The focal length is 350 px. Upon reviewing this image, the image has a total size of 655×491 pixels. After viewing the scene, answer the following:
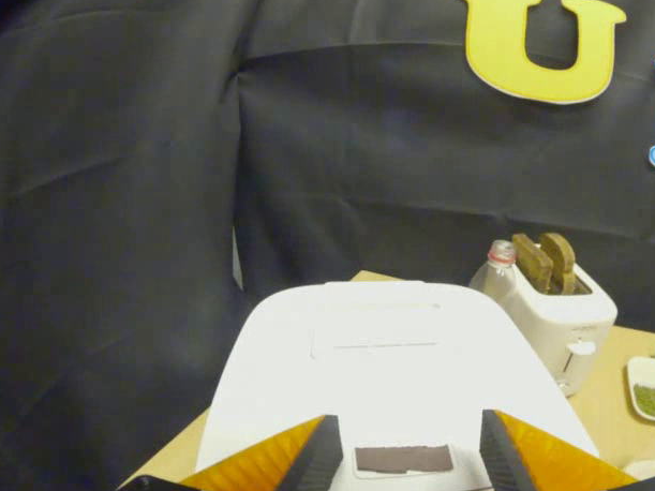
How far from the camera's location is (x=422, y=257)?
62.9cm

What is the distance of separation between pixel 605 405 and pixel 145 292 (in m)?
0.756

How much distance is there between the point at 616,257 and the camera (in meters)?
0.449

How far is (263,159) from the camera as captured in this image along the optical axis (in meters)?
0.682

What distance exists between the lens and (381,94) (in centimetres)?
53.1

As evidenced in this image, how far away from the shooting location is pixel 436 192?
1.845 ft

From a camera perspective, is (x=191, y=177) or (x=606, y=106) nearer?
(x=606, y=106)

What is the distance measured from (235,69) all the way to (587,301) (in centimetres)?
76.5

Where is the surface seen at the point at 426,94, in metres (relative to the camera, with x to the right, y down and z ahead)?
(0.145, -0.286, 0.498)

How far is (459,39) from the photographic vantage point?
43.2 cm

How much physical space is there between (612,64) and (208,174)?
73.4cm

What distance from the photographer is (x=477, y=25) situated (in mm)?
406

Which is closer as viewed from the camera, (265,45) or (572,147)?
(572,147)

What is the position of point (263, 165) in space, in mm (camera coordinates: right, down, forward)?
(-139, -187, 689)

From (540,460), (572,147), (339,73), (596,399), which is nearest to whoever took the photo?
(540,460)

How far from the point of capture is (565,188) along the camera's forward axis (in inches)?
17.88

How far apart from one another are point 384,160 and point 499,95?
0.233 meters

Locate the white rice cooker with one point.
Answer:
(378, 366)
